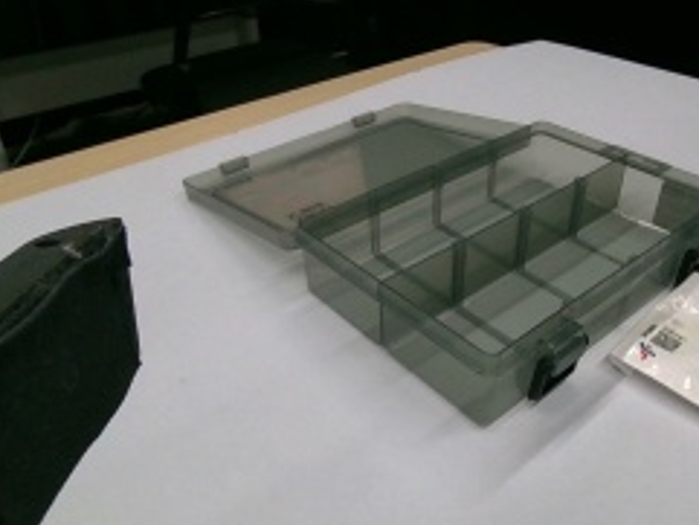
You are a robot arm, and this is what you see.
**Can you tell how far pixel (532, 462) is from the camera?
[a] 23.9 cm
[b] 5.0 cm
[c] 10.9 cm**
[a] 23.9 cm

**Identify whichever of pixel (575, 189) and pixel (639, 509) lies farther from the camera.
[a] pixel (575, 189)
[b] pixel (639, 509)**
[a] pixel (575, 189)

**What distance is there between pixel (509, 520) and pixel (424, 436)?
[a] 4.6 cm
[b] 1.2 cm
[c] 2.4 cm
[d] 9.1 cm**
[a] 4.6 cm

**How far off is pixel (549, 178) from pixel (575, 189)?
[a] 4.6 cm
[b] 7.6 cm
[c] 20.3 cm
[d] 12.4 cm**
[b] 7.6 cm

